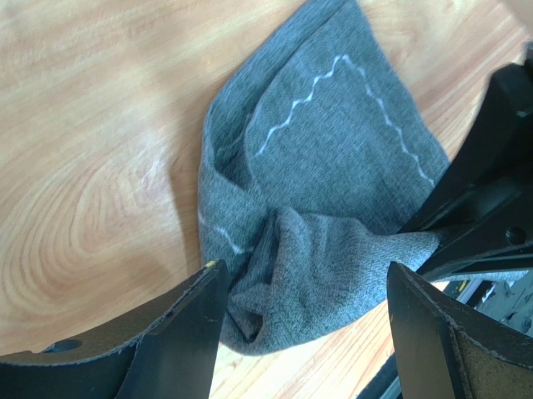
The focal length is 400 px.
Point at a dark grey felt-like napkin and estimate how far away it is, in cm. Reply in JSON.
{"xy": [326, 153], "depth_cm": 22.1}
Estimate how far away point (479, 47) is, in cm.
30.5
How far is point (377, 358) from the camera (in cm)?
25.8
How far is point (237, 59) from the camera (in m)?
0.190
